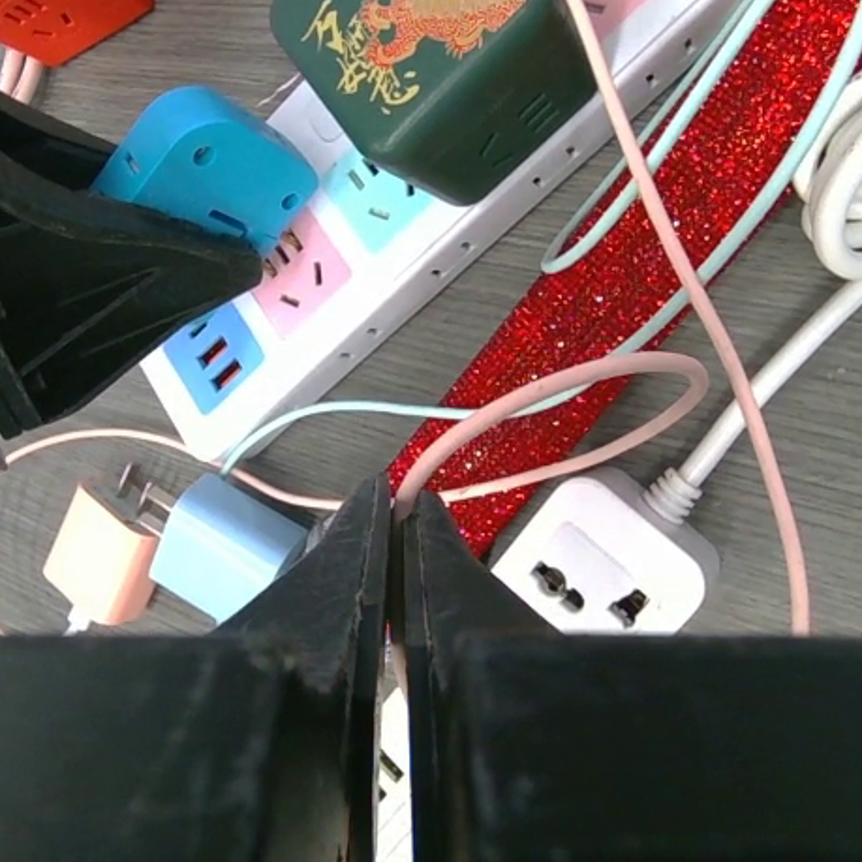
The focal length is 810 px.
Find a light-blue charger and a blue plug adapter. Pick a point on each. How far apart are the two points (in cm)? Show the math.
Light-blue charger: pixel (224, 543), depth ≈ 27.4 cm
Blue plug adapter: pixel (205, 168), depth ≈ 21.5 cm
Offset in the image plane ≈ 10.9 cm
Depth offset = 27.4 - 21.5 = 5.9 cm
Total distance = √(offset in the image plane² + depth offset²) = √(10.9² + 5.9²) = 12.4 cm
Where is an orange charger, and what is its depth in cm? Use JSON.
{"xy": [98, 553], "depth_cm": 31.2}
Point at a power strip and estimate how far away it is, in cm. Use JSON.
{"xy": [440, 243], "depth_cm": 24.6}
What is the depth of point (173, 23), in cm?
33.0
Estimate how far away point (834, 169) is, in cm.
18.2
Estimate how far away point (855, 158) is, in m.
0.178
